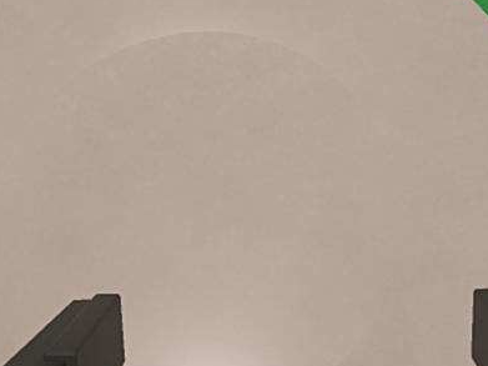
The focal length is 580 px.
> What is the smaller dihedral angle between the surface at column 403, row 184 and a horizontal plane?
18°
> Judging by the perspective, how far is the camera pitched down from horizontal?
70°
